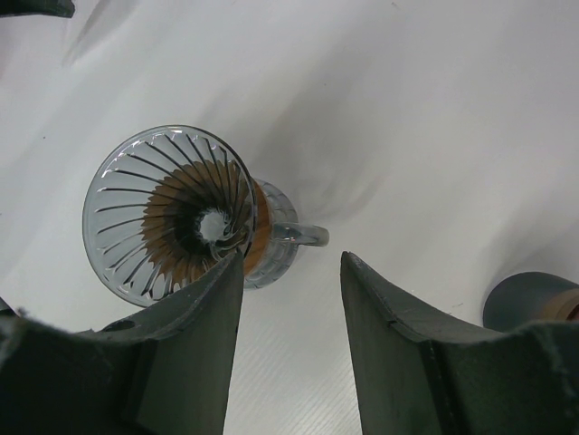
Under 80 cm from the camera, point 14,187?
yes

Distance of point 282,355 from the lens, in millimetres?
about 346 mm

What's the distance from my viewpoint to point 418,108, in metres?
about 0.356 m

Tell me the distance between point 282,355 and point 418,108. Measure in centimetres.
about 28.1 cm

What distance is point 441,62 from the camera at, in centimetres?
about 35.8 cm

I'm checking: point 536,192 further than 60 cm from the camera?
no

